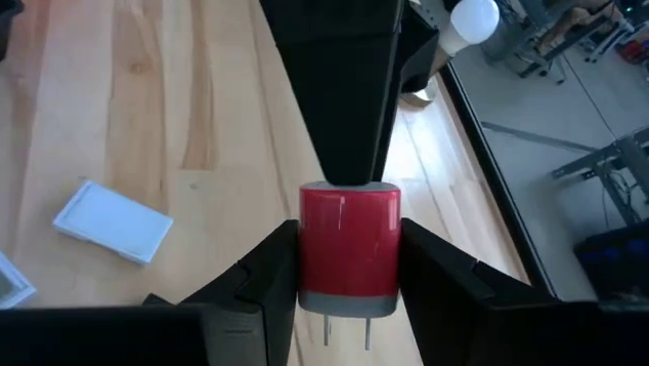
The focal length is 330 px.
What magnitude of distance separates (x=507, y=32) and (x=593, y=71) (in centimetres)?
175.3

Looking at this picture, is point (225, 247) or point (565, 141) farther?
point (565, 141)

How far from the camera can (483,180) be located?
506 mm

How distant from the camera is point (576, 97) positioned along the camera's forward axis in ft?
12.261

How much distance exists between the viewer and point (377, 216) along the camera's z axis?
85mm

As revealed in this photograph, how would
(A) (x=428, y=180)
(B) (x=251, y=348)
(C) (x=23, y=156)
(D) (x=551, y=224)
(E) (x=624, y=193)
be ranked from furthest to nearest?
(E) (x=624, y=193), (D) (x=551, y=224), (A) (x=428, y=180), (C) (x=23, y=156), (B) (x=251, y=348)

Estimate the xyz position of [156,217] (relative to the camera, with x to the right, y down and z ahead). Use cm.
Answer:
(-11.9, 2.4, 23.4)

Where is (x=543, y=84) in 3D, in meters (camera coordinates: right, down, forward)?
(2.291, -1.030, 3.474)

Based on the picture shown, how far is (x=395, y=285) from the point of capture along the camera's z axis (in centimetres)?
9.0

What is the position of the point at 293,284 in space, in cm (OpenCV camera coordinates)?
(-0.8, 2.7, 8.9)

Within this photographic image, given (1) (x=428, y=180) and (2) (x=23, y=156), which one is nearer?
(2) (x=23, y=156)

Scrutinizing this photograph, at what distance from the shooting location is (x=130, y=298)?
21.9cm

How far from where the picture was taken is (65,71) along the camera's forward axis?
0.260 meters

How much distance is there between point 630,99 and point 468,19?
5081 millimetres

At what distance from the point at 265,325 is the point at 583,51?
17.476 ft

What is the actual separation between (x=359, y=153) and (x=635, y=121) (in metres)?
5.117

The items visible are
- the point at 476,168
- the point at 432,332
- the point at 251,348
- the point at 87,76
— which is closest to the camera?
the point at 251,348

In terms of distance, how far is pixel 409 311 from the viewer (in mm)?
90

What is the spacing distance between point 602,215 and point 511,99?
3.948 feet

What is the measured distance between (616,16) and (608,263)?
199.4 centimetres

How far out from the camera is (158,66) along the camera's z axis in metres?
0.306

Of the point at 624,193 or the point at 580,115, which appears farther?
the point at 580,115

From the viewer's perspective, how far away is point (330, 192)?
0.281ft
